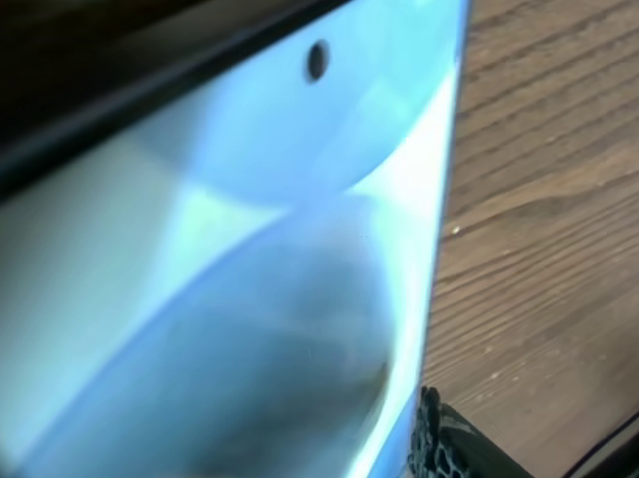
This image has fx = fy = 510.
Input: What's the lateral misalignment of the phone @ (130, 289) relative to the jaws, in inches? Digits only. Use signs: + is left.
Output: 0.8
